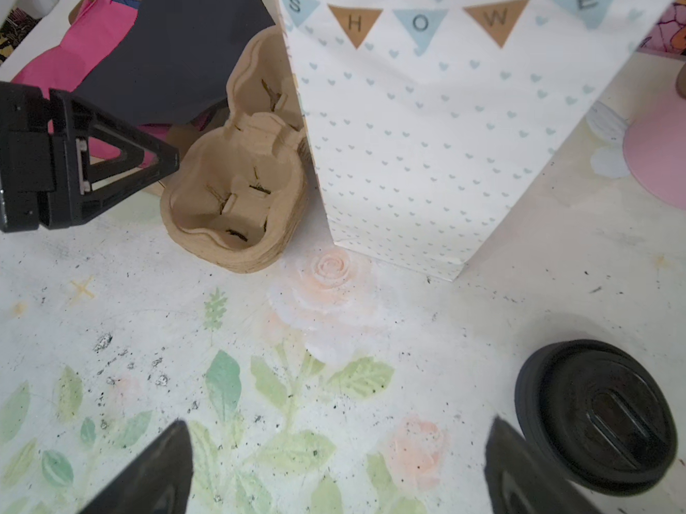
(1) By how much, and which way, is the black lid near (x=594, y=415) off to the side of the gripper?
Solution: Right by 16.5 cm.
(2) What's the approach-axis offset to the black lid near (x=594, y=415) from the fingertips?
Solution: 8.7 cm.
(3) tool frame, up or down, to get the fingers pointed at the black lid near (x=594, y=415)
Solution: Down.
